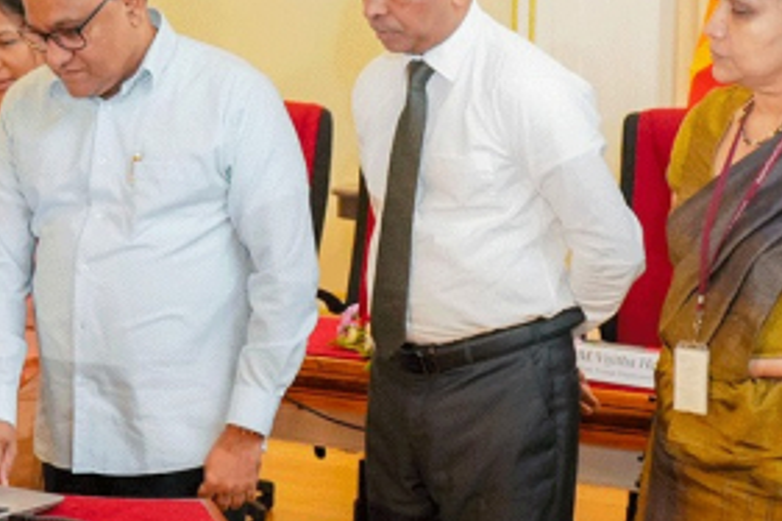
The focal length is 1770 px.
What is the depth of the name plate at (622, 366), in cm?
322.5
